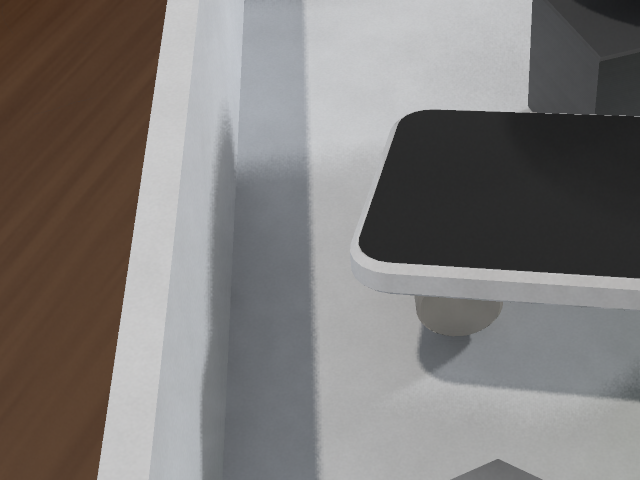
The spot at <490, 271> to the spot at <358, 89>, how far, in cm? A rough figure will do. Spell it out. Sixteen centimetres
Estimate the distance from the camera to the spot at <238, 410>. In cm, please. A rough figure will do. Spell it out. Twenty-nine centimetres
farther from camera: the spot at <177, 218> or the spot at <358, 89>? The spot at <358, 89>
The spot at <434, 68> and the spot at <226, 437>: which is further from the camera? The spot at <434, 68>
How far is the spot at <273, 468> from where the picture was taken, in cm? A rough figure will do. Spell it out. Twenty-eight centimetres
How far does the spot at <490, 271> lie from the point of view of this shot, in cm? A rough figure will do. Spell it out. Twenty-four centimetres
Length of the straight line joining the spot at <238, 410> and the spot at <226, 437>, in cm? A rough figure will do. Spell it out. One centimetre
